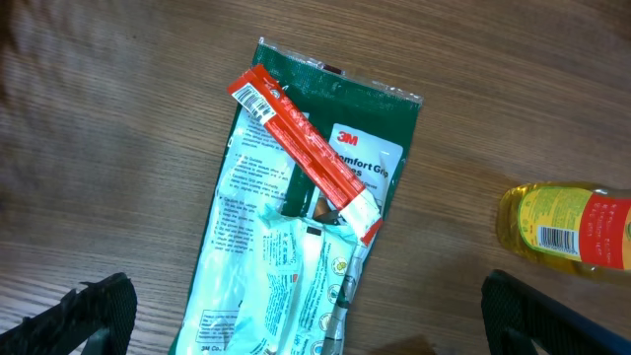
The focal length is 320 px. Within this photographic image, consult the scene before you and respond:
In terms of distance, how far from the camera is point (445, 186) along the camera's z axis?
0.273 meters

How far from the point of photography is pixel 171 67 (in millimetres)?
247

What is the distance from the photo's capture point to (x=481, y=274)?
27.6cm

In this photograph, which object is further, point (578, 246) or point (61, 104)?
point (61, 104)

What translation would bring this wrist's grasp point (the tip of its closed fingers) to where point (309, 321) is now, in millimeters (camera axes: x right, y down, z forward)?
(-4, 62, 117)

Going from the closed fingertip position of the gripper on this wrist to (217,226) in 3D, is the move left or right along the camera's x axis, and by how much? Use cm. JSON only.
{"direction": "left", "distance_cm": 7.1}

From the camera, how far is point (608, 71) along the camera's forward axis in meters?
0.295

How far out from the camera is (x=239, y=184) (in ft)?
0.778

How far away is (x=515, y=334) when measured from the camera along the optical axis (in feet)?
0.252

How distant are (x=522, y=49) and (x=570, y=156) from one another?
0.106 metres

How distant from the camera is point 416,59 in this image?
27.2cm

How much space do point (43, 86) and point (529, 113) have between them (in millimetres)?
397

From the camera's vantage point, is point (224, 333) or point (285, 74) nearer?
point (224, 333)

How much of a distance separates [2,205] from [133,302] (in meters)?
0.231

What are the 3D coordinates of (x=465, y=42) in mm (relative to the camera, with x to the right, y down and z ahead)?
(130, -118, 278)

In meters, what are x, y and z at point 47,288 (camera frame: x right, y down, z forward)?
(-0.199, 0.082, 0.234)

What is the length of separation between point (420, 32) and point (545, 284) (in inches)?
9.80

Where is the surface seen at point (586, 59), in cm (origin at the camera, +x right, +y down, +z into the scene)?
(24.8, -10.9, 29.2)

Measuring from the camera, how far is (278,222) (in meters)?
0.219

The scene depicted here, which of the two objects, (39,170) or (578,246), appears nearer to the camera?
(578,246)

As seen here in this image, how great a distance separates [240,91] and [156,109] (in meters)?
0.069

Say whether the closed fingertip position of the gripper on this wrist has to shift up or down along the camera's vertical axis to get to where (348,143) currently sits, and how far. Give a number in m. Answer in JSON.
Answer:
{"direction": "up", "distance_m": 0.060}

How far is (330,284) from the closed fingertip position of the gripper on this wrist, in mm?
129

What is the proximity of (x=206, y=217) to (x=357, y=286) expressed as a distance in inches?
5.24

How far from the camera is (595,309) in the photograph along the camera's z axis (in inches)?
11.35
